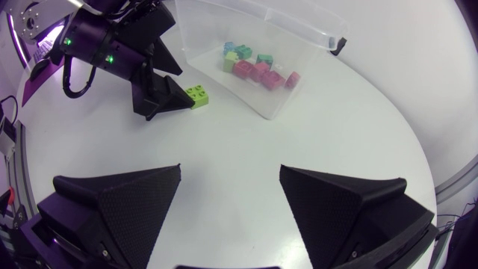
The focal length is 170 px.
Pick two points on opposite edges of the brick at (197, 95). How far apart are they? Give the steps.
Physical span ≈ 3.9 cm
Endpoints: (193, 85), (201, 106)
Span in pixels = √((201 − 193)² + (106 − 85)²) = 22 px
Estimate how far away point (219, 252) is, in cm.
16.3
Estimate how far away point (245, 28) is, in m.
0.19
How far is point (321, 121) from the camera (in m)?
0.30
